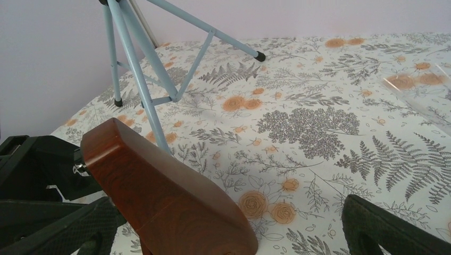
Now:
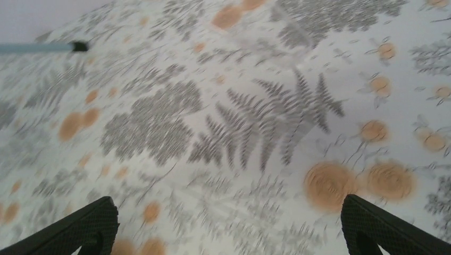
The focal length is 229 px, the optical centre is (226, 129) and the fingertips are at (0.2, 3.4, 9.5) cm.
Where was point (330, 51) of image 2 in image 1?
out of view
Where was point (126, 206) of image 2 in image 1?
[269, 172]
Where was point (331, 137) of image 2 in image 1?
out of view
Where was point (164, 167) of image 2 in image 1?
[311, 160]
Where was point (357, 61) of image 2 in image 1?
out of view
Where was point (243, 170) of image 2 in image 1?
[387, 190]
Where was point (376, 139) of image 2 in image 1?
out of view
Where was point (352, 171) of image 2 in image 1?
out of view
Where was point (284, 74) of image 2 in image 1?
[447, 139]
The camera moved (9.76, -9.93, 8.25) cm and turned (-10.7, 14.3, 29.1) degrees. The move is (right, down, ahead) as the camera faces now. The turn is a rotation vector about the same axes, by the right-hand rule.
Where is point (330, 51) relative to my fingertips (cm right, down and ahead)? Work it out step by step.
In image 1: out of view, so can't triangulate
Depth ≈ 22.3 cm
Right of the camera ≈ 10.3 cm
Down from the camera ≈ -7.6 cm
From the fingertips = (right, down, depth) - fingertips = (10.3, -7.6, 22.3) - (0.2, 3.4, 9.5) = (10.1, -11.0, 12.8) cm
Between the fingers? no
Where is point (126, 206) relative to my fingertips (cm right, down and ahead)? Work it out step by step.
In image 1: (269, 172)
Lens distortion: small
With the camera's turn undone = (269, 172) rotated by (10.7, -14.3, -29.1) degrees = (218, 119)
Shift in x = 218 - 126 = 92 px
Pixels from centre = 218 - 226 = -8 px
Depth = (focal length × move right - pixels from centre × move ahead) / shift = (229 × 9.76 - (-8) × 8.25) / 92 = (2235.04 - (-66)) / 92 = 2301.04 / 92 = 25.0 cm
Right of the camera = (x - centre x) × depth / focal length = (126 - 226) × 25.0 / 229 = -10.9 cm
Down from the camera = (y - centre y) × depth / focal length = (206 - 129) × 25.0 / 229 = 8.4 cm
From the fingertips = (right, down, depth) - fingertips = (-10.9, 8.4, 25.0) - (0.2, 3.4, 9.5) = (-11.1, 5.0, 15.5) cm
Between the fingers? no
